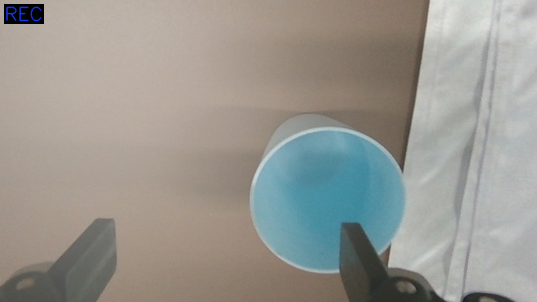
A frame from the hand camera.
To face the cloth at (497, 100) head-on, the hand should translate 17.4 cm right and 5.1 cm up.
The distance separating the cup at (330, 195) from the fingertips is 11.1 cm.
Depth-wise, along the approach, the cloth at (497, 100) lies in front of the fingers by 9.6 cm.
